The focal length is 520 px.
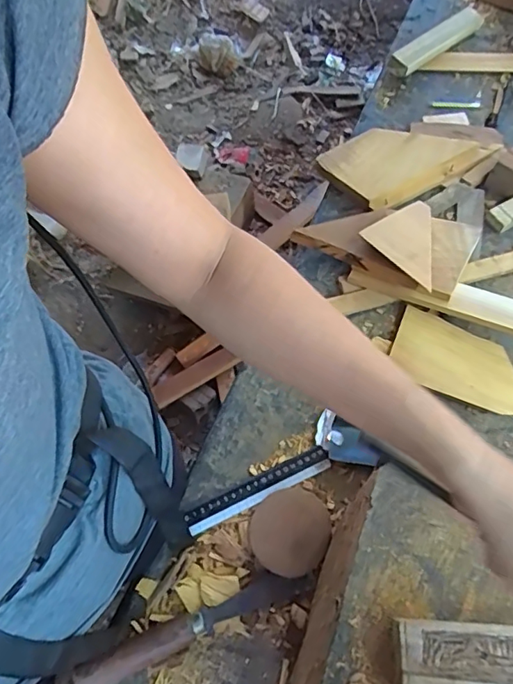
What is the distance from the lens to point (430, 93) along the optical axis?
876mm

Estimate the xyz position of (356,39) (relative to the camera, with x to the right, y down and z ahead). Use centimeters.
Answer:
(36.1, -108.5, 181.7)

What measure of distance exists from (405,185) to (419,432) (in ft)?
1.989

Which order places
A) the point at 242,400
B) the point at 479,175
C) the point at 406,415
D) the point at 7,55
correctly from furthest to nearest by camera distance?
1. the point at 479,175
2. the point at 242,400
3. the point at 406,415
4. the point at 7,55

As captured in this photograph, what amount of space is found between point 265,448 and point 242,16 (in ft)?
5.930

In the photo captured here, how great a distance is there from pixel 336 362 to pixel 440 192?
0.584 meters

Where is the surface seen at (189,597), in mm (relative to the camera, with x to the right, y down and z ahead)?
(-73, 281, 590)

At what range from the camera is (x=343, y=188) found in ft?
2.671

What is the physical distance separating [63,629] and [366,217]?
1.979 feet

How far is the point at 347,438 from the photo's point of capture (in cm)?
65.5

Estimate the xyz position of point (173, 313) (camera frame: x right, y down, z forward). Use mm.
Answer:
(-215, -74, 1366)

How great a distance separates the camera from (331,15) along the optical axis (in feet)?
6.190

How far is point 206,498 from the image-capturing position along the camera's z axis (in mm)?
640

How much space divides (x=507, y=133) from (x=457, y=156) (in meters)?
0.122

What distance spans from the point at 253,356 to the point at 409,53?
2.501 ft

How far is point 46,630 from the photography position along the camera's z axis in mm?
364

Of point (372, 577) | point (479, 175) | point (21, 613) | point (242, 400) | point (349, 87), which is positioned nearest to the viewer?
point (21, 613)

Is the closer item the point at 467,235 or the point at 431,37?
the point at 467,235

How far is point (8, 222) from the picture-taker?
0.202m

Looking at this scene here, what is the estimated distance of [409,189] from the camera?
806 mm

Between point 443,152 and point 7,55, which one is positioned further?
point 443,152

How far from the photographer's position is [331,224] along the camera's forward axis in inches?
29.13
